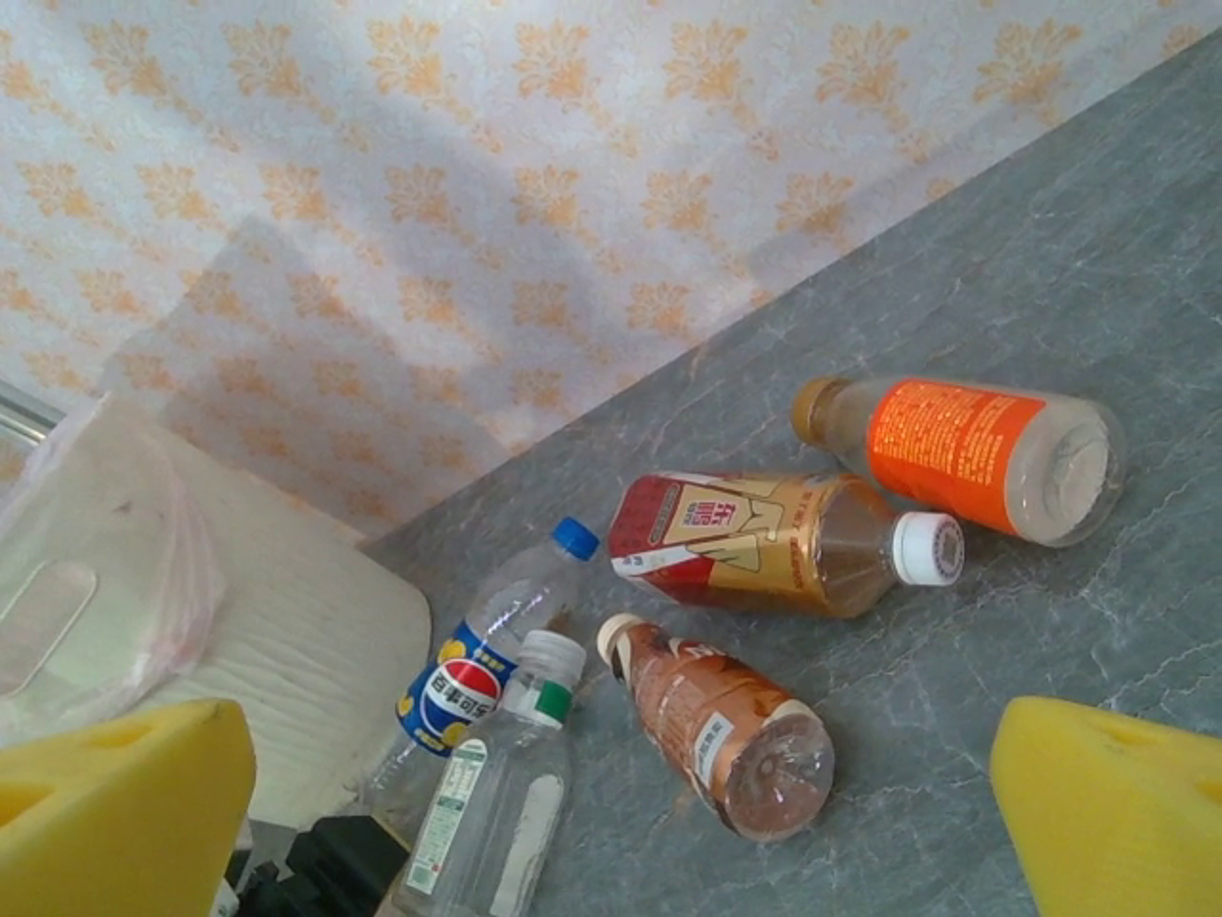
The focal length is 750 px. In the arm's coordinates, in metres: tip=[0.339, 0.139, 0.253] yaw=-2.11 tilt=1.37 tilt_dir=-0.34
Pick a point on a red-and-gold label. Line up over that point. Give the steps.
Red-and-gold label: pixel (755, 545)
Spot straight below the gripper: below the picture
Gap right in the picture ~ -0.074 m
Gap up in the picture ~ 0.180 m
Picture right, in the arm's axes = (cos(yaw), sin(yaw)) = (cos(-2.11), sin(-2.11)) = (-0.513, -0.858)
Picture up, in the arm's axes = (-sin(yaw), cos(yaw)) = (0.858, -0.513)
Move = gap right * picture right + gap up * picture up = -0.074 * (-0.513, -0.858) + 0.180 * (0.858, -0.513) = (0.192, -0.029) m
New position = tip + move = (0.339, 0.139) + (0.192, -0.029) = (0.531, 0.110) m
Length of the move = sqrt(0.192**2 + (-0.029)**2) = 0.194 m
Lined up before moving (within 0.02 m)? 0.194 >= 0.02, so no
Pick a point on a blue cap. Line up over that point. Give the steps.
Blue cap: pixel (575, 539)
Spot straight below the gripper: below the picture
Gap right in the picture ~ -0.214 m
Gap up in the picture ~ 0.278 m
Picture right, in the arm's axes = (cos(yaw), sin(yaw)) = (cos(-2.11), sin(-2.11)) = (-0.513, -0.858)
Picture up, in the arm's axes = (-sin(yaw), cos(yaw)) = (0.858, -0.513)
Move = gap right * picture right + gap up * picture up = -0.214 * (-0.513, -0.858) + 0.278 * (0.858, -0.513) = (0.348, 0.041) m
New position = tip + move = (0.339, 0.139) + (0.348, 0.041) = (0.687, 0.180) m
Length of the move = sqrt(0.348**2 + 0.041**2) = 0.350 m
Lined up before moving (within 0.02 m)? 0.350 >= 0.02, so no
